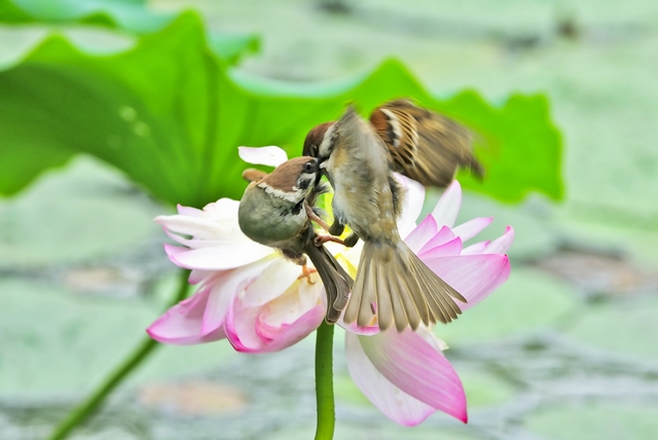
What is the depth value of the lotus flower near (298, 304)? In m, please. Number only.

0.671

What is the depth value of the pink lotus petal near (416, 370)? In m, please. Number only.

0.647

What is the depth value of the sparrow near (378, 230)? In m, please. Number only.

0.666

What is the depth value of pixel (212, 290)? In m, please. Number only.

0.686

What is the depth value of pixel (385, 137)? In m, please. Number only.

0.670

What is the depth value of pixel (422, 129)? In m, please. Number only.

0.685

